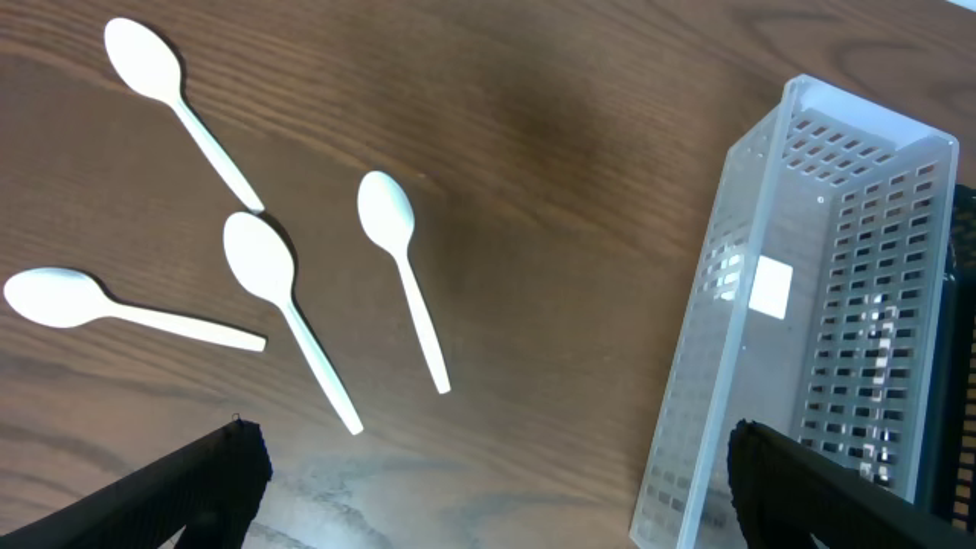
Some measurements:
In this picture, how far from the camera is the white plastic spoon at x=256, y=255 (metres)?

Somewhere near 0.339 metres.

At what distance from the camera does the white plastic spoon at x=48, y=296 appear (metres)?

Around 0.319 metres.

